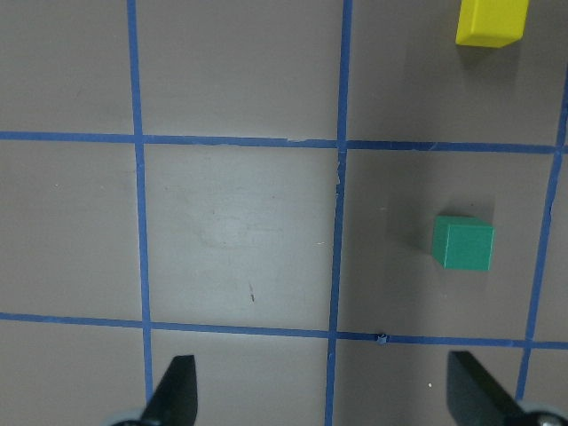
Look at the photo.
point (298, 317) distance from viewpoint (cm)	52.5
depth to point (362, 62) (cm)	44.9
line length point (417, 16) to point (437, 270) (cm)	28.6
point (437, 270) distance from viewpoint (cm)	49.9
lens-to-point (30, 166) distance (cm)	50.1
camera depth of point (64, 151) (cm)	49.4
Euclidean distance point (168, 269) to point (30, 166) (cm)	20.6
